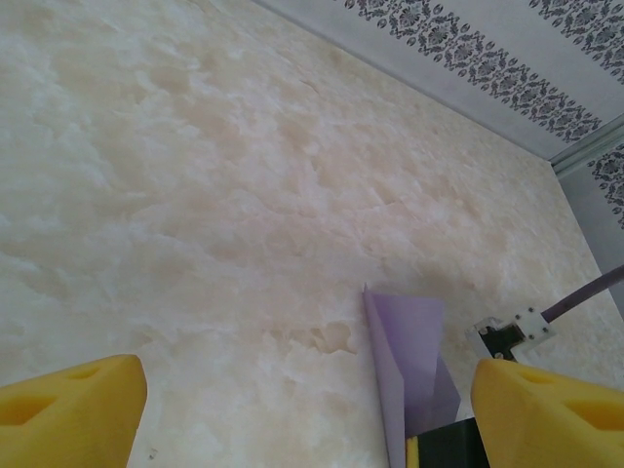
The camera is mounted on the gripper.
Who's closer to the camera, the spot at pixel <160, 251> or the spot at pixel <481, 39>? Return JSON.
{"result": "spot at pixel <160, 251>"}
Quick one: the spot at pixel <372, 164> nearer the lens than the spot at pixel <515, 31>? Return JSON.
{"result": true}
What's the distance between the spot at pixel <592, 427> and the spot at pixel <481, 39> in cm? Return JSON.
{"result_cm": 68.2}
